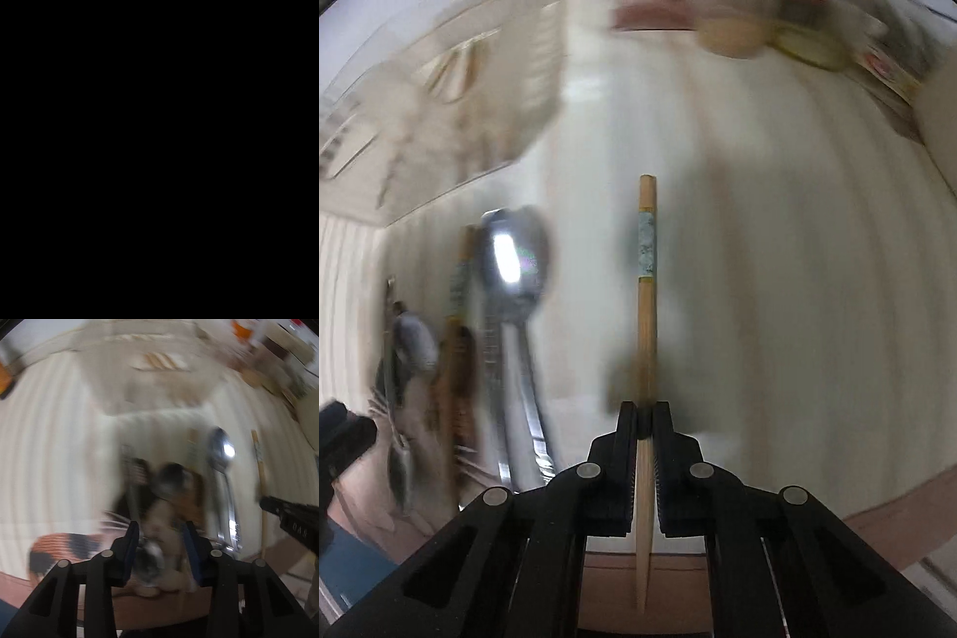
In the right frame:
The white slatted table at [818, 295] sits 12.5 cm from the camera.
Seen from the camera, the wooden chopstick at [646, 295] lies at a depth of 13.2 cm.
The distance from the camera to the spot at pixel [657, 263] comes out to 13.7 cm.
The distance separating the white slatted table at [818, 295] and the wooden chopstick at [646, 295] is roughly 8.2 cm.
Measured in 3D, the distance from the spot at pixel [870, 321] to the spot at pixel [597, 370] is 13.8 cm.
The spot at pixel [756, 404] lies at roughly 12.5 cm from the camera.
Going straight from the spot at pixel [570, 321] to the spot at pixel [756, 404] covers 9.5 cm.
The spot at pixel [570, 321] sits 14.1 cm from the camera.
